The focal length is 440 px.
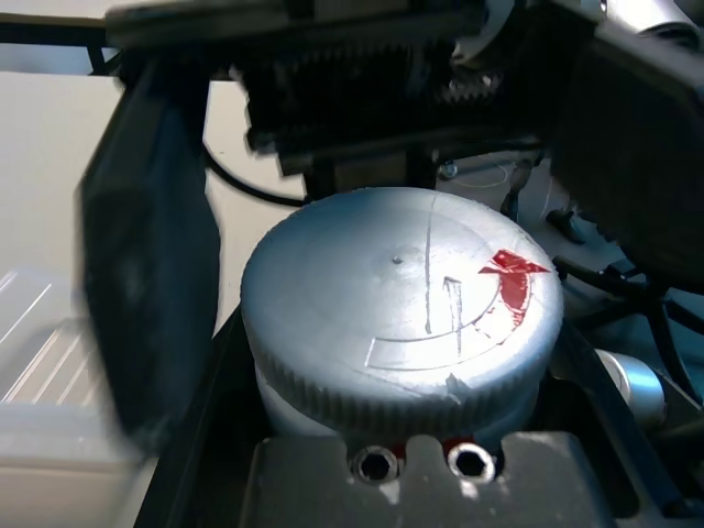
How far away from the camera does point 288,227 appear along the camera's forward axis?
3.84 inches

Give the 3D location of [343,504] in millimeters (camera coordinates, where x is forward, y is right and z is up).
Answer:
(60, -2, -33)

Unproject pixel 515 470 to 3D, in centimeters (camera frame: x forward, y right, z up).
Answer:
(6.3, 2.3, -3.0)

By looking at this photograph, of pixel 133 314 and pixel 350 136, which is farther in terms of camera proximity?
pixel 350 136

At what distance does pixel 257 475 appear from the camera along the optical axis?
0.065 meters

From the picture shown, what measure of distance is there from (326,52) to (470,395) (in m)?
0.082

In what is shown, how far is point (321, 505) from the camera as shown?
0.198 feet

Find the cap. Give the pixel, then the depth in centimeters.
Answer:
[398,303], 8.1 centimeters

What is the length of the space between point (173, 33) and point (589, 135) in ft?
0.298

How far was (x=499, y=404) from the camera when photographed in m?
0.072

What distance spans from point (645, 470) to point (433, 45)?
0.100m

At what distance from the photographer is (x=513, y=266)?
8.7 cm

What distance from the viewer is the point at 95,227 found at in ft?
0.215

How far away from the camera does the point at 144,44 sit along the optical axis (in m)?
0.091

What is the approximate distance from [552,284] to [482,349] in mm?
23

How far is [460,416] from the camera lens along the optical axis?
0.070 meters
